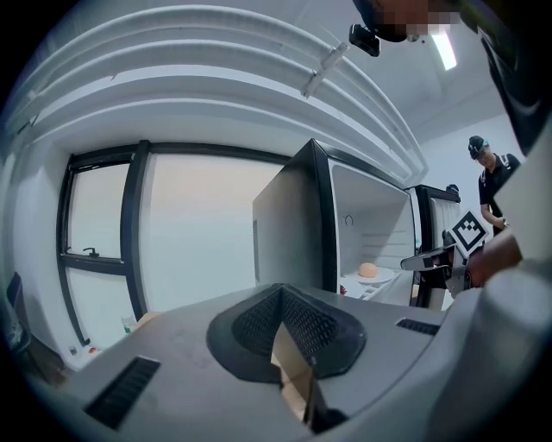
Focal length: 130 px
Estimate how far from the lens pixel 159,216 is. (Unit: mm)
Maybe 689 mm.
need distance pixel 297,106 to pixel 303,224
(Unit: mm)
My estimate is 1039 mm.
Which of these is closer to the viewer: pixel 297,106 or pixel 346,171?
Pixel 346,171 is closest.
